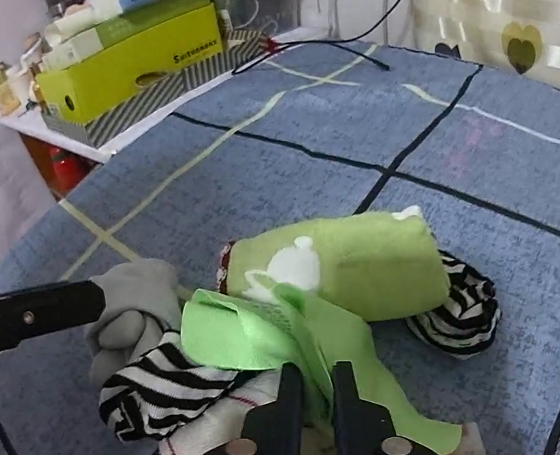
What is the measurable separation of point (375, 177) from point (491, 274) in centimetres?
11.3

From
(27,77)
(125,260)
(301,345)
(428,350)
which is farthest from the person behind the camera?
(27,77)

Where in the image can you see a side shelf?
(109,145)

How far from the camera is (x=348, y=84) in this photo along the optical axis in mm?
403

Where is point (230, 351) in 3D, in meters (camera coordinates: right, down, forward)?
(-0.018, 0.043, 0.126)

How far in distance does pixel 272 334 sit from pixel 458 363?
103 millimetres

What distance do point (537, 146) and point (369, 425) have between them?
32.2 centimetres

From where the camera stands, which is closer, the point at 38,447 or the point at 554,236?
the point at 38,447

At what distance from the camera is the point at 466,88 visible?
14.71 inches

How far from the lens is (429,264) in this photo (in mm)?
160

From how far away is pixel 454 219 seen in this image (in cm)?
22.9

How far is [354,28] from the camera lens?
2.075 ft

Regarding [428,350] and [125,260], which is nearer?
[428,350]

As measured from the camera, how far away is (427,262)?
0.16 meters

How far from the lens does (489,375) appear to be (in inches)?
5.98

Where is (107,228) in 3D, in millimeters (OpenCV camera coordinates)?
(-141, -3, 285)

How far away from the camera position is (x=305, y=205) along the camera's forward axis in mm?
260

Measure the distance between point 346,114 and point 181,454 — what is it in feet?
1.04
